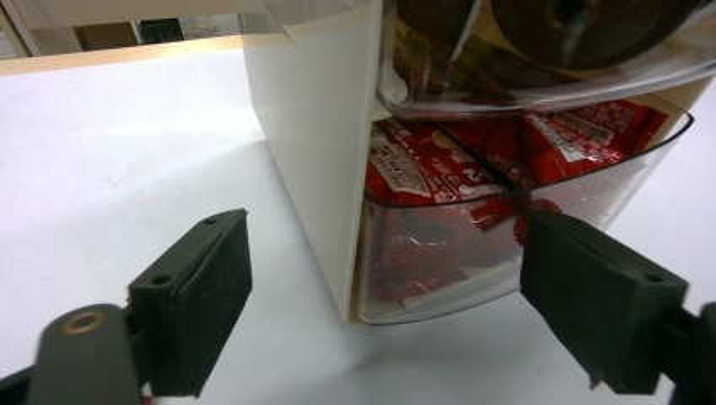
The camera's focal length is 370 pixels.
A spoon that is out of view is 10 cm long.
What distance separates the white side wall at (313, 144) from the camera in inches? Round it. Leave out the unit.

4

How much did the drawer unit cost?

I can't tell the drawer unit's price from the photo.

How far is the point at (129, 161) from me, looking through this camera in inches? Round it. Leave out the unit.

9

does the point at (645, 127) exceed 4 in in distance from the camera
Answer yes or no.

yes

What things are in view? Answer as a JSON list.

["white drawer unit", "clear drawers", "red packets", "black gripper fingers", "white tabletop"]

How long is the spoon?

The spoon is 10 cm long.

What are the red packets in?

The red packets are in the lower clear drawer.

